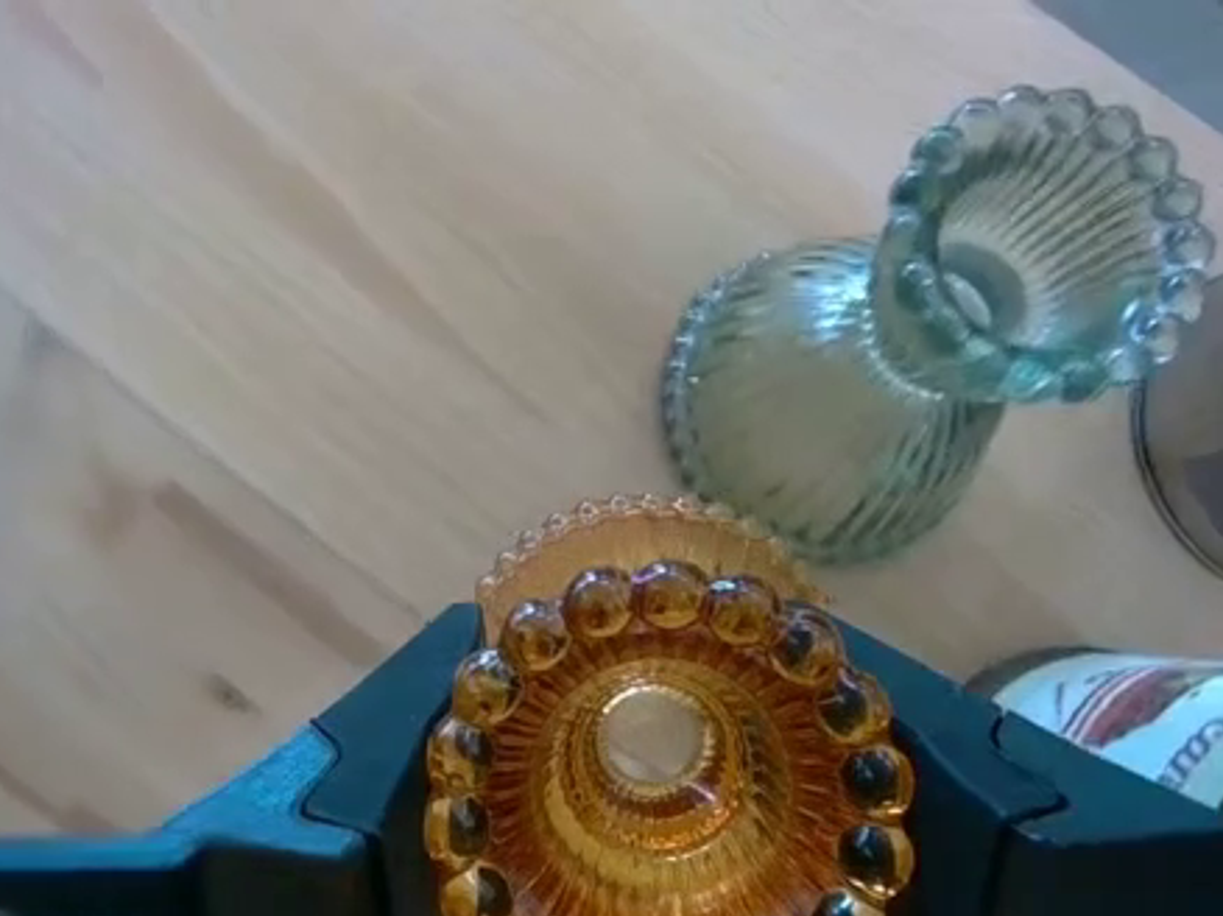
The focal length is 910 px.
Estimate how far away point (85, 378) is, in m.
0.335
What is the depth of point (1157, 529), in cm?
19.0
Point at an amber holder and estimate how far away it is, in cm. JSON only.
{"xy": [691, 881], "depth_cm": 7.4}
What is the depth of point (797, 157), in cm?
19.7
